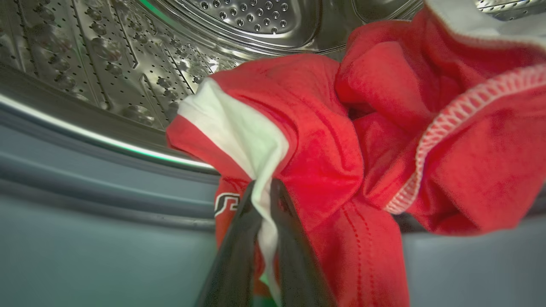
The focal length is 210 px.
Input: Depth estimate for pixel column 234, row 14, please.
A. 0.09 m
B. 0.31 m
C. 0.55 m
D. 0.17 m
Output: B
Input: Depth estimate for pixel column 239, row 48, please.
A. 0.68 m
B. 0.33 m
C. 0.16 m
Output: B
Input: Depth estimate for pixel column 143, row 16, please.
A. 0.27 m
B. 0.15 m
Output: A
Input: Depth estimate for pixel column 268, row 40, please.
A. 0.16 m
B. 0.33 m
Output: B
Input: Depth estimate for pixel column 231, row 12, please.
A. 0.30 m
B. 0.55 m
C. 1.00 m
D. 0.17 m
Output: A
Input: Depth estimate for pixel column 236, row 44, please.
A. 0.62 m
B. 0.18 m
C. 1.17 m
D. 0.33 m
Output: D
